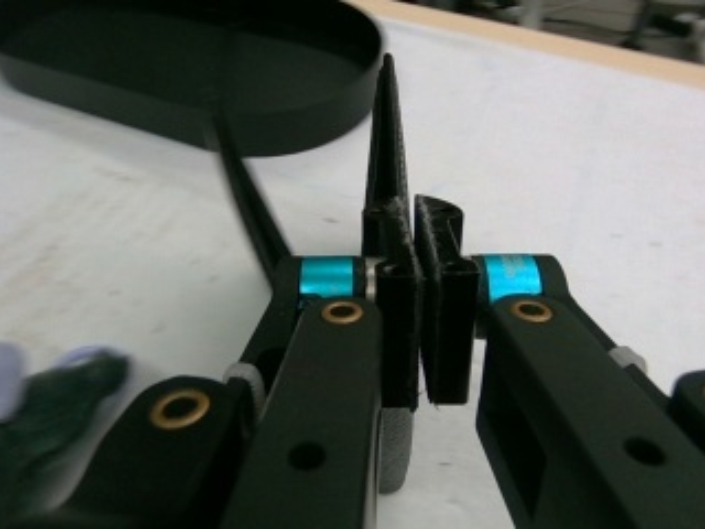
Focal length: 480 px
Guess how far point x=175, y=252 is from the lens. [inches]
9.2 in
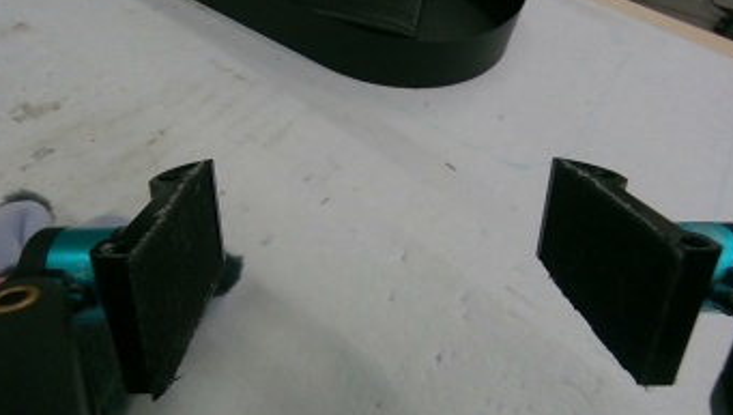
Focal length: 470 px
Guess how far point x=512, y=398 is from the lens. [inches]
6.3 in
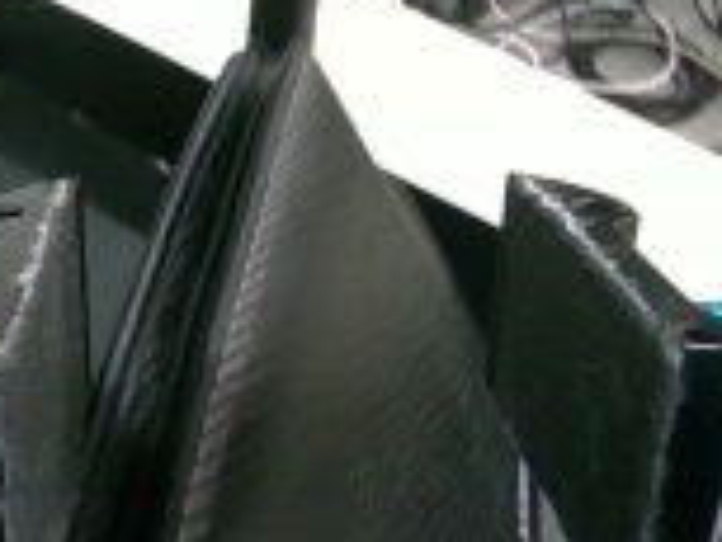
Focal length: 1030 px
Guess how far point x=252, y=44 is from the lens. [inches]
7.0 in
